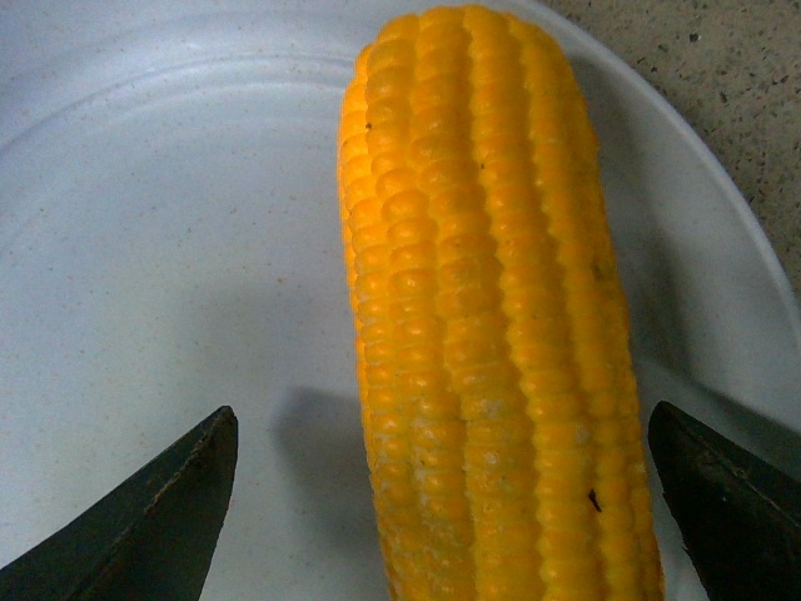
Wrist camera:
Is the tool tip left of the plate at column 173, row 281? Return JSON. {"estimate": false}
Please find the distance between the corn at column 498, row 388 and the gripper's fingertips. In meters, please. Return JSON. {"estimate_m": 0.031}
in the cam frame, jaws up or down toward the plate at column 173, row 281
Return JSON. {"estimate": "up"}
